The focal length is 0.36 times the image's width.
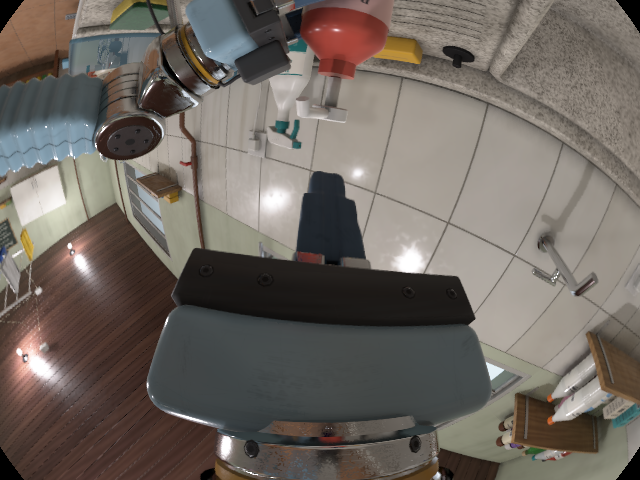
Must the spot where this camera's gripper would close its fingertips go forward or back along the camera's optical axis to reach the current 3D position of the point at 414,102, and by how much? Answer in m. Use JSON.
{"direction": "forward", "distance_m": 0.270}

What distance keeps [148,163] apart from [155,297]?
44.79 inches

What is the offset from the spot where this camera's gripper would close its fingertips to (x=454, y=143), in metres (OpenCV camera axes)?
(0.292, -0.179, 0.263)

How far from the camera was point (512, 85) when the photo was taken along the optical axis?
0.244 m

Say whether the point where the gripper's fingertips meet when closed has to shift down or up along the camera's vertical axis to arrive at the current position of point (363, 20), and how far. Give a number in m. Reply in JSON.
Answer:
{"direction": "up", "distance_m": 0.107}

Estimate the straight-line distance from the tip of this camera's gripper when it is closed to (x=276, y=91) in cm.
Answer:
42.5

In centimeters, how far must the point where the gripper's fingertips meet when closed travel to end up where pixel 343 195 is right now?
3.1

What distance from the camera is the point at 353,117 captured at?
1.675ft

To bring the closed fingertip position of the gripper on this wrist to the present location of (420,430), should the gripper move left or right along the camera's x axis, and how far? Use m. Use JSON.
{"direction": "right", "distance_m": 0.019}

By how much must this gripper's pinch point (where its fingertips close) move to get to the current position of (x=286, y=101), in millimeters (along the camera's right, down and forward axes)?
(-77, -272, 289)

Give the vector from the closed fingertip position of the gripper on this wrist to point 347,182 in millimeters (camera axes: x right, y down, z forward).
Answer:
(71, -121, 448)

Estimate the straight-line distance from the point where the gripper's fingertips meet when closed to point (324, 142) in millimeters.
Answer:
489

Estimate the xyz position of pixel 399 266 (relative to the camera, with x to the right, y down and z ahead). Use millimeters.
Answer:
(223, 74, 614)

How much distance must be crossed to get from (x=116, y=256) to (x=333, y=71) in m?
2.947

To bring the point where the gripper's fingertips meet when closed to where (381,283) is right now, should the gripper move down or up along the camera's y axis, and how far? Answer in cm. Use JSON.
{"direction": "down", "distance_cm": 4.6}

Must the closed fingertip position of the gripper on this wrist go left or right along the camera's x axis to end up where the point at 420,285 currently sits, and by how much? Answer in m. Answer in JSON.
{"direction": "right", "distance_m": 0.030}

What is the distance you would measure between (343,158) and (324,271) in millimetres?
556

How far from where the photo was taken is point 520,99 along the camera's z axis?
256 mm

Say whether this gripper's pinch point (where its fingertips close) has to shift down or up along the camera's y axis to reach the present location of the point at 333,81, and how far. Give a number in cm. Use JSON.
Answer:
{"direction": "up", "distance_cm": 8.5}

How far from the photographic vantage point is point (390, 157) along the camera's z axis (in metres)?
0.508
